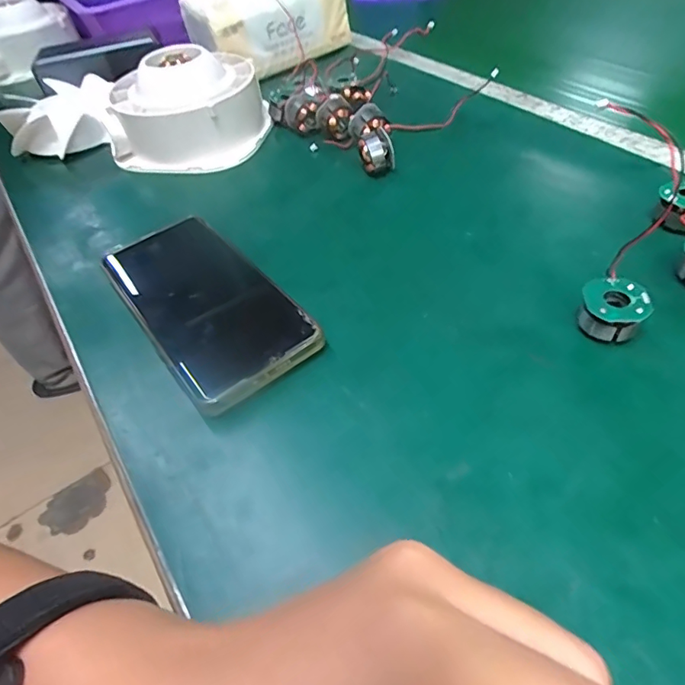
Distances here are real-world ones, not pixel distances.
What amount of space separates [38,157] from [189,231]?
24.3 centimetres

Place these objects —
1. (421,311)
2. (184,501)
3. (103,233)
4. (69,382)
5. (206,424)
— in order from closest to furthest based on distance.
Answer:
(184,501) → (206,424) → (421,311) → (103,233) → (69,382)

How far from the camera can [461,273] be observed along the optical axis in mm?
303

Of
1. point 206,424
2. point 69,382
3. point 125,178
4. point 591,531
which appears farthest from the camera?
point 69,382

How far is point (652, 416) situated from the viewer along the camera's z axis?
0.224 meters

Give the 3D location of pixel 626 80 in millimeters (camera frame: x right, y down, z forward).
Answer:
(566, -522, 969)

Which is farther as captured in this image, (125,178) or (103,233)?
(125,178)

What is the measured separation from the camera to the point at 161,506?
0.220m

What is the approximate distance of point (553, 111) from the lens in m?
0.420

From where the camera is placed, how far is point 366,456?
0.223 m

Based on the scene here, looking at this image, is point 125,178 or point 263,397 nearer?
point 263,397

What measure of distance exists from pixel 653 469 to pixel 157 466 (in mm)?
224

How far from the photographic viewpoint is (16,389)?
4.944 ft

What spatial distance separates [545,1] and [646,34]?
21.5cm

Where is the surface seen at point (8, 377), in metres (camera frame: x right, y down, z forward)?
(-1.025, 0.106, 1.489)

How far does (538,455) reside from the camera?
21.7cm

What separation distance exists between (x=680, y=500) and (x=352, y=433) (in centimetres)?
13.9

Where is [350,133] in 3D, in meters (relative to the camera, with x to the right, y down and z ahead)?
(0.007, -0.176, 0.410)

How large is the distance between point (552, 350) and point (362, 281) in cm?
11.7

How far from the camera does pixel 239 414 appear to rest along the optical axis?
252 mm

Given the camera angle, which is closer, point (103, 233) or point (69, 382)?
point (103, 233)

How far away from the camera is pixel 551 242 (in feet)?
1.009

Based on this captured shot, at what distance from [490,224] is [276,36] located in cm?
34.1
